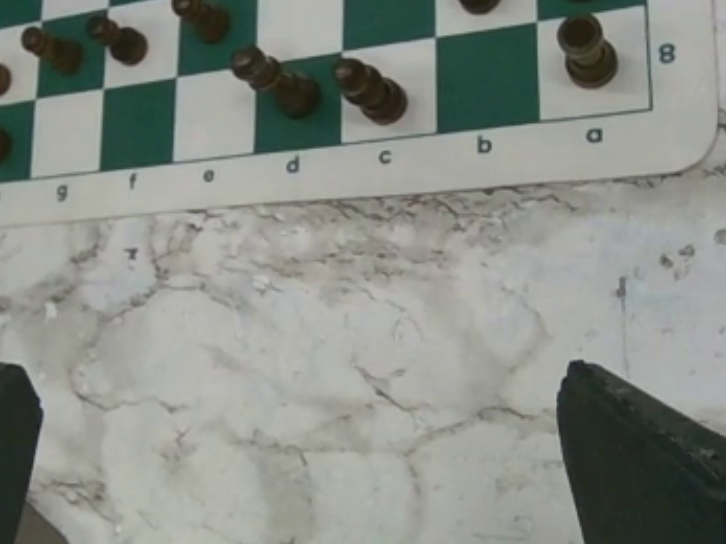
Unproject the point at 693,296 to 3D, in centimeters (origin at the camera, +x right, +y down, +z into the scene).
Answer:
(10.5, 0.8, 29.4)

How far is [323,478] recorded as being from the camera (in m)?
0.33

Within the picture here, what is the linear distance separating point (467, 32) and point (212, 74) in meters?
0.11

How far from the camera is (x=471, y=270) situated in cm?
32.0

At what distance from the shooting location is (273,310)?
346mm

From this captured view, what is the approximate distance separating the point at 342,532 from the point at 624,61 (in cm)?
19.0

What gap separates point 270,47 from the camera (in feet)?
1.18

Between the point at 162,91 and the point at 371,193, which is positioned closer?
the point at 371,193

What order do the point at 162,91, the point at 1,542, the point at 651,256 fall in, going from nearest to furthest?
the point at 1,542 → the point at 651,256 → the point at 162,91

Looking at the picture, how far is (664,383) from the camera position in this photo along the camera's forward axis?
0.29 m

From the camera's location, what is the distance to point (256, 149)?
356 mm

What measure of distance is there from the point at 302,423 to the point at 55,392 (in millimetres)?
115

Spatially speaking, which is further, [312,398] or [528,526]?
[312,398]

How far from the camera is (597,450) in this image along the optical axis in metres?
0.13

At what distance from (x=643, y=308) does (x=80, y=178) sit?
0.771 ft

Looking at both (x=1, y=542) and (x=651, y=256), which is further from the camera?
(x=651, y=256)

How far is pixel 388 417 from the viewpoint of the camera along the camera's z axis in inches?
12.77

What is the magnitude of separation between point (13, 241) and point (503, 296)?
0.22 meters

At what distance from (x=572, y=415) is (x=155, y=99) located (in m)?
0.28

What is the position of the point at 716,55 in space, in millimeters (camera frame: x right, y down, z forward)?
(115, -71, 300)

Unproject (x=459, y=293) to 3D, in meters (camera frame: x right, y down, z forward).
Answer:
(0.033, 0.008, 0.321)

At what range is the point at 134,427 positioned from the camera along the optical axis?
1.185ft

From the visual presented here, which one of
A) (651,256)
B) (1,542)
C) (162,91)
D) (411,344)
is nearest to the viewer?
(1,542)
